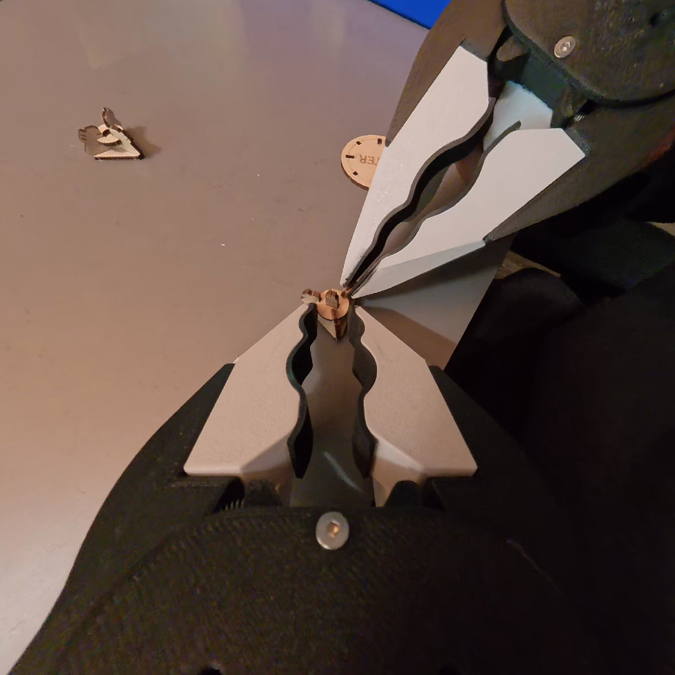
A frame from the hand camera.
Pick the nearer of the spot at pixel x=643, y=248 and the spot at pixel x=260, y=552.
the spot at pixel x=260, y=552

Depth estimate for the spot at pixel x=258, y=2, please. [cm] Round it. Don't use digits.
twenty-six centimetres

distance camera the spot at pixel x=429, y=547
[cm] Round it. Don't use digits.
five centimetres

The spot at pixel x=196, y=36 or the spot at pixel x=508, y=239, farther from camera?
the spot at pixel x=196, y=36

